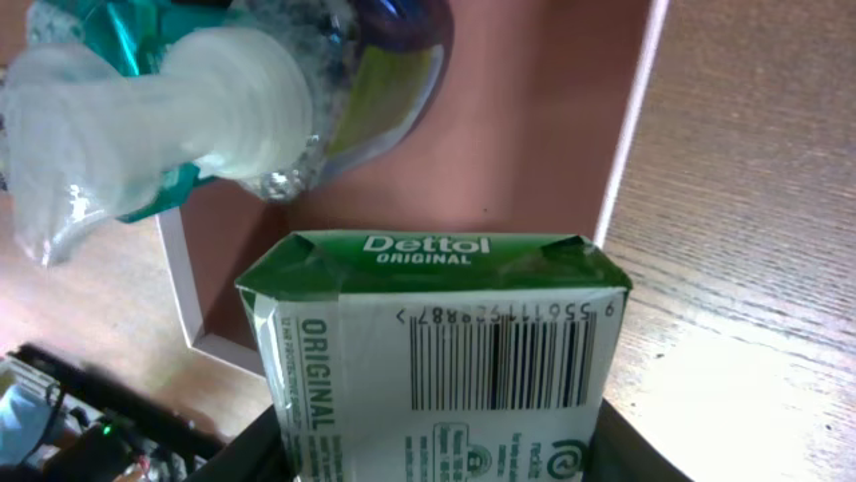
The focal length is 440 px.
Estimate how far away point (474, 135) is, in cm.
22.9
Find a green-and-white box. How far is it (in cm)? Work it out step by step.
Pixel: (438, 335)
Opposite edges: (262, 356), (611, 356)
Apparent size = 611 − 262 = 349 px
Real size ≈ 4.9 cm
Depth = focal length × real size / apparent size = 440 × 4.9 / 349 = 6.2 cm
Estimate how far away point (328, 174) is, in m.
0.171
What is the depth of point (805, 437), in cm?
22.4
